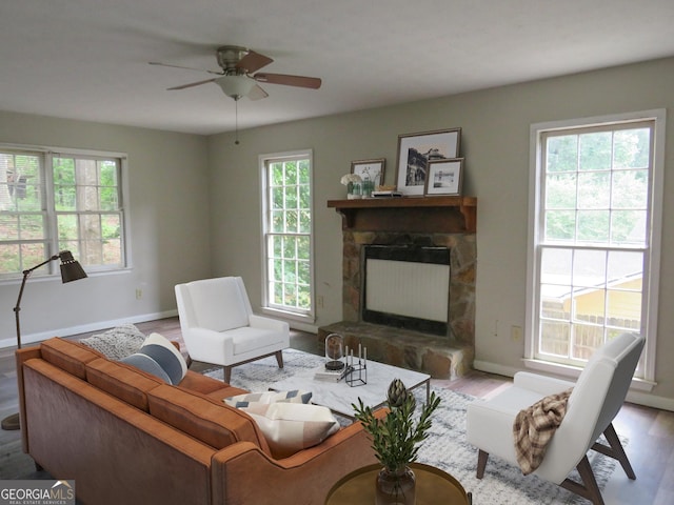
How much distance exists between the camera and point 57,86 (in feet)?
13.0

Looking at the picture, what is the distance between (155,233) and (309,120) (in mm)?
2486

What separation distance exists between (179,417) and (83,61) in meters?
2.70

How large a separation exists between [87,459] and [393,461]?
4.77 feet

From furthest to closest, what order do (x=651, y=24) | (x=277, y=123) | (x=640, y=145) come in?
1. (x=277, y=123)
2. (x=640, y=145)
3. (x=651, y=24)

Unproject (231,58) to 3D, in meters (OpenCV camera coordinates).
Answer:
(-0.66, -1.21, 3.04)

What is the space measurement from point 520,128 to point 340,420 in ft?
8.81

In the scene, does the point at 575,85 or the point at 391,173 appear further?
the point at 391,173

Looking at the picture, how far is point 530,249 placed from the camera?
157 inches

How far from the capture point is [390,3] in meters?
2.39

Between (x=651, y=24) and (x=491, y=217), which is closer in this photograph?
(x=651, y=24)

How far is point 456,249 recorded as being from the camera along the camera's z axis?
14.3 ft

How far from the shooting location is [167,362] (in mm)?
2699

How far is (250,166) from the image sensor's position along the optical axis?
6.19 meters

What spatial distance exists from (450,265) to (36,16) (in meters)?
3.47

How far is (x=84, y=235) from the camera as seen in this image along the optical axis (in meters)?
5.62

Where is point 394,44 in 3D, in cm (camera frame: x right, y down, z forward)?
(35, -127, 299)

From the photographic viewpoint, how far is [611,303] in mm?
3711

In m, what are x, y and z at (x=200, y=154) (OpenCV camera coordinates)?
(-1.86, -1.34, 6.67)

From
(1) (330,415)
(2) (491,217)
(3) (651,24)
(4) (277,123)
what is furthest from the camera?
(4) (277,123)

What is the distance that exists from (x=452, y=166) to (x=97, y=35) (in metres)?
2.85

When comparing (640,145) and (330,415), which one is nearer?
(330,415)

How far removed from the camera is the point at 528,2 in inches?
93.7
